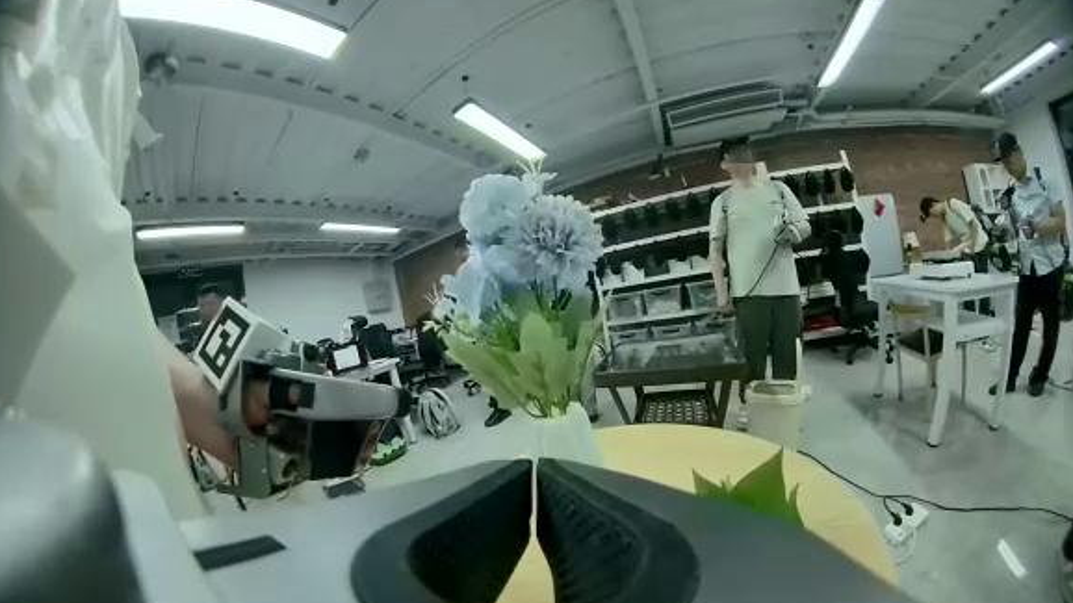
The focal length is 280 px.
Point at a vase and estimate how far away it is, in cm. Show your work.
Position in the image: (563, 438)
Opposite edges: (535, 434), (593, 434)
Size in the image = 593 - 535 = 58 px
True size ≈ 4.4 cm
Distance from the camera = focal length · true size / size in the image = 280 · 4.4 / 58 = 21.2 cm
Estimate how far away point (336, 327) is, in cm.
444.1
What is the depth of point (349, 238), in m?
4.129
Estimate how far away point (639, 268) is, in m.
2.997
